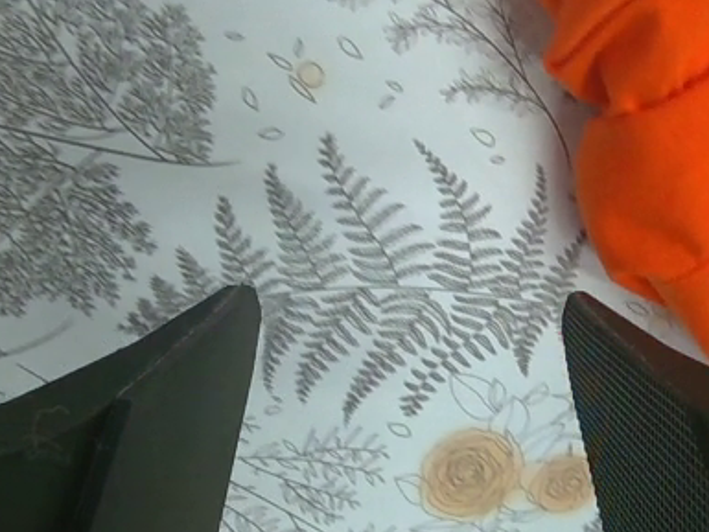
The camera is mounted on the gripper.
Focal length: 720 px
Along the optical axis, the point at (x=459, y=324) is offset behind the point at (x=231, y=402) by 4 inches.
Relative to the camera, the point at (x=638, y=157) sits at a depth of 8 inches.
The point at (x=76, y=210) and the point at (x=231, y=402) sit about 4 inches from each other.
